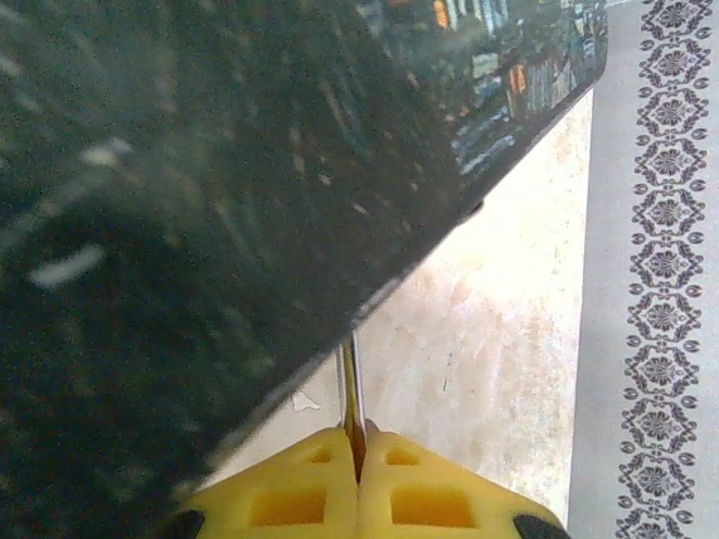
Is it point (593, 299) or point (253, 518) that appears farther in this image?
point (593, 299)

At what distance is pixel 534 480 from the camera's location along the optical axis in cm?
40.6

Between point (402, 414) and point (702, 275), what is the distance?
476mm

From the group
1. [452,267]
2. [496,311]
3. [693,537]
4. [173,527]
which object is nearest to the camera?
[173,527]

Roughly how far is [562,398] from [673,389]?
16.2cm

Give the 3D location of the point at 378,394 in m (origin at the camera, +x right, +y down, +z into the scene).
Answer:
(0.008, 0.054, 0.211)

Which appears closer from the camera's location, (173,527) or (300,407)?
(173,527)

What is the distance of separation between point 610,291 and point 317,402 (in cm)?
51.6

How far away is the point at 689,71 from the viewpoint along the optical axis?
57.7 cm

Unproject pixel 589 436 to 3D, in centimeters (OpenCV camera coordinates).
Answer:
(27.0, 19.5, 57.5)

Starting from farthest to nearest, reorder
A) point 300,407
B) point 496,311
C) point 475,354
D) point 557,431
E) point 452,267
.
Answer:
1. point 557,431
2. point 496,311
3. point 475,354
4. point 452,267
5. point 300,407

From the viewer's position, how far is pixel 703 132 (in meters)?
0.560

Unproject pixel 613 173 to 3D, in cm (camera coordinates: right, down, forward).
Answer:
(31.1, -11.8, 60.6)

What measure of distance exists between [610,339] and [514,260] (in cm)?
30.8

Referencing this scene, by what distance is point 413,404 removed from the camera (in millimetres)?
236

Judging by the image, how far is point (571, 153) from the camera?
1.571ft

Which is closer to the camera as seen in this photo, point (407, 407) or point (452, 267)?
point (407, 407)

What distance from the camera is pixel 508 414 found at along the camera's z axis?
1.137 ft

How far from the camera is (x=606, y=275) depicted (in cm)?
59.3

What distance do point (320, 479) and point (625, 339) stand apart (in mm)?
591

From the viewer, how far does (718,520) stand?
1.635ft

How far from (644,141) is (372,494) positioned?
0.650 metres

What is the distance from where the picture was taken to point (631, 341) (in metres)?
0.567
